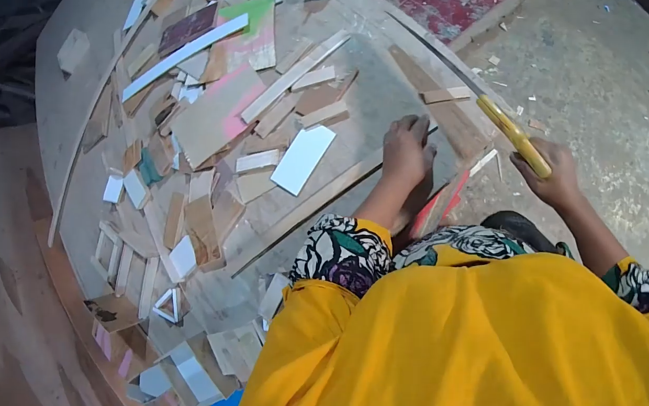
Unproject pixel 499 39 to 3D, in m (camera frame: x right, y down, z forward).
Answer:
(0.731, -0.772, 1.166)

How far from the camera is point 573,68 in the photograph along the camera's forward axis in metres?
1.080

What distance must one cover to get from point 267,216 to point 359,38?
0.406 m

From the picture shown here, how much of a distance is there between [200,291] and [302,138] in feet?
1.251

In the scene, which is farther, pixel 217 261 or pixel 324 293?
pixel 217 261

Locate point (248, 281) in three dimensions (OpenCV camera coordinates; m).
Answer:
(-0.157, 0.151, 0.621)

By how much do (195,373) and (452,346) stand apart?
2.203 ft

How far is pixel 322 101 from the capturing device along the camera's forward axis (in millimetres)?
613

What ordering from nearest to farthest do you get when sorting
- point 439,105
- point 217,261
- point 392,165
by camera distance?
point 392,165 → point 439,105 → point 217,261

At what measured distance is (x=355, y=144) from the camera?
58.8cm

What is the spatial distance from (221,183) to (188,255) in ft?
0.542

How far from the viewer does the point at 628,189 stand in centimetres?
98.7

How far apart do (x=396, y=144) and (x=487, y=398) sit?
41.2 centimetres

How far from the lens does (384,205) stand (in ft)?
1.514

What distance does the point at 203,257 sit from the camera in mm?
629

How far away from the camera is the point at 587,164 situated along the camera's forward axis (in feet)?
3.469

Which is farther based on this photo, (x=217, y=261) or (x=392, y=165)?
(x=217, y=261)

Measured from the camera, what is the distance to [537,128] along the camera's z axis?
1.133m

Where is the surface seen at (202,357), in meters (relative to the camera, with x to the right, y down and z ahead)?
(-0.268, 0.303, 0.580)

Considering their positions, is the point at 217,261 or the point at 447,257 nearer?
the point at 447,257

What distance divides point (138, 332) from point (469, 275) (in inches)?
31.31

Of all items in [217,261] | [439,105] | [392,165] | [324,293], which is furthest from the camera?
[217,261]

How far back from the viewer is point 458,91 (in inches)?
21.37
